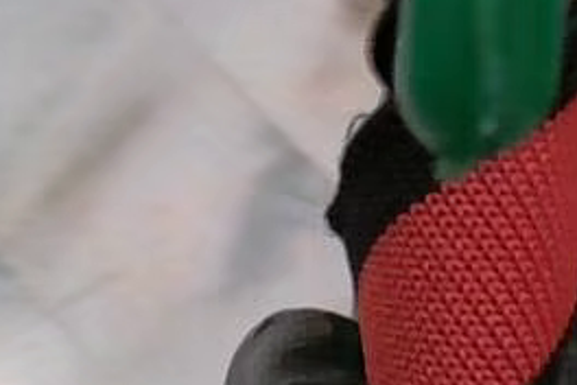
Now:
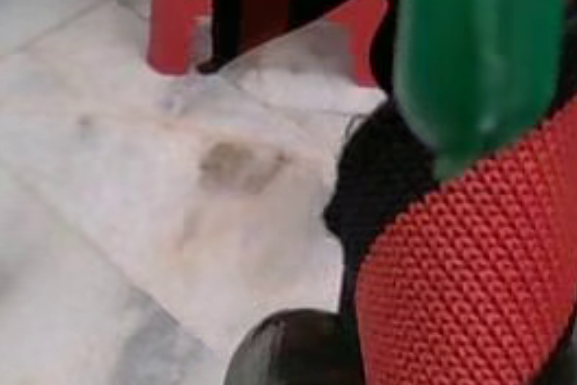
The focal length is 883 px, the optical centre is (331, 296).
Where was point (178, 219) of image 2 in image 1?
[316, 57]
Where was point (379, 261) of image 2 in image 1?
on the gripper
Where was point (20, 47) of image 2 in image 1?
out of view
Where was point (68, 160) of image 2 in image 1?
out of view
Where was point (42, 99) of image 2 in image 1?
out of view
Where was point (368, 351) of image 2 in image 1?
on the gripper
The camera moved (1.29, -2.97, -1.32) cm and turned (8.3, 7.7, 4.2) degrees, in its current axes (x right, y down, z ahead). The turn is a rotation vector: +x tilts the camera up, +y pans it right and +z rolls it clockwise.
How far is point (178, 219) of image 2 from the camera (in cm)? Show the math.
Same point in image 1: (316, 57)
Lens distortion: small
Corrected for the turn = (316, 57) rotated by (-8.3, -7.7, -4.2) degrees = (186, 194)
Parallax in y = 194 − 219 = -25 px
Pixels from centre = 194 − 296 = -102 px
Depth = (focal length × move down − pixels from centre × move ahead) / parallax = (883 × (-2.97) − (-102) × (-1.32)) / (-25) = (-2622.51 − 134.64) / (-25) = -2757.15 / (-25) = 110.3 cm
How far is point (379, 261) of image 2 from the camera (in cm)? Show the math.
Same point in image 1: it moves with the camera, so can't triangulate
Estimated depth ≈ 6.2 cm
